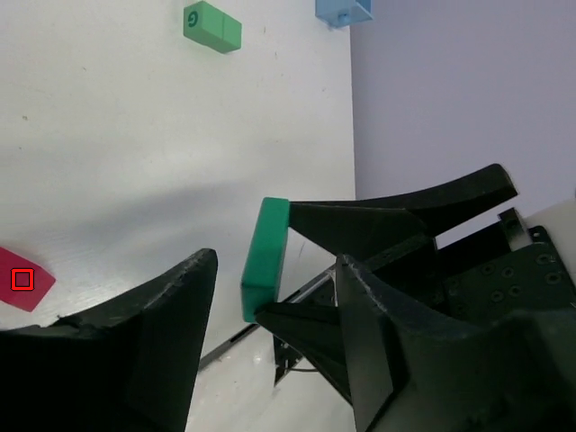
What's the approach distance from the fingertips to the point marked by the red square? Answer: About 3.8 cm.
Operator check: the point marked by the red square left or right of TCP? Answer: Left.
